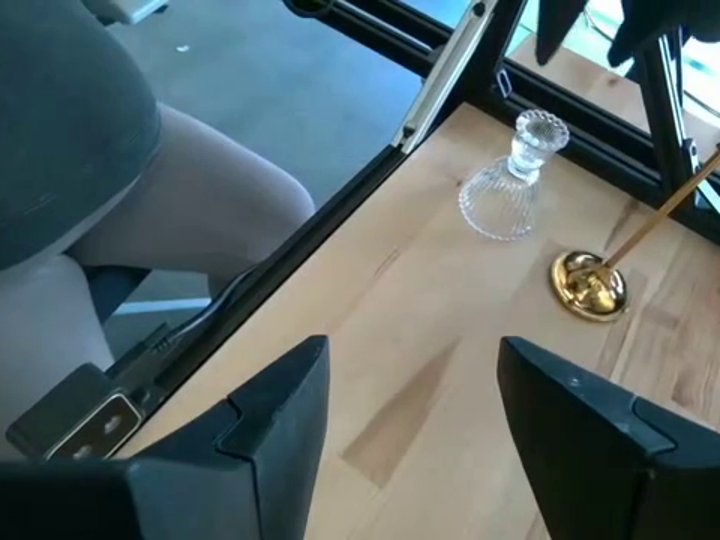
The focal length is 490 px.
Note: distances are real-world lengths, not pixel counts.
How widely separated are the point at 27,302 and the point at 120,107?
229 millimetres

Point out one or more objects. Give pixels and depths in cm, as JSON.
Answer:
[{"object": "tall gold holder", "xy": [588, 285], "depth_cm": 37.1}]

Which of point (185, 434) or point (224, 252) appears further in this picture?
point (224, 252)

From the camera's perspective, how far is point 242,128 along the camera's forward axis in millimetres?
1570

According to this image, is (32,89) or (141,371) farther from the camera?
(32,89)

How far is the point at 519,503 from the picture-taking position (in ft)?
0.944

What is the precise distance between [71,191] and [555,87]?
0.512m

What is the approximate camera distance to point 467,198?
1.373ft

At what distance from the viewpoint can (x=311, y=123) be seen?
1.621 metres

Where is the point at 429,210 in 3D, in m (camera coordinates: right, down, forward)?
(0.059, -0.050, 0.406)

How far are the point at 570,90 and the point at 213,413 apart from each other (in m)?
0.563

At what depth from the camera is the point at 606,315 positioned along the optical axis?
366 millimetres

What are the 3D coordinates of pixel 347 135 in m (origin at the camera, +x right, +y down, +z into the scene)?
(-0.040, -0.444, 1.609)

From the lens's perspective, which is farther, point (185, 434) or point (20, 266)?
point (20, 266)

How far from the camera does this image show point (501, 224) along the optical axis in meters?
0.408

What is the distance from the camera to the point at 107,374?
0.833 ft

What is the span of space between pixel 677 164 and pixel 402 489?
35.5cm

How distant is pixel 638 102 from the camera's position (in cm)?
53.1
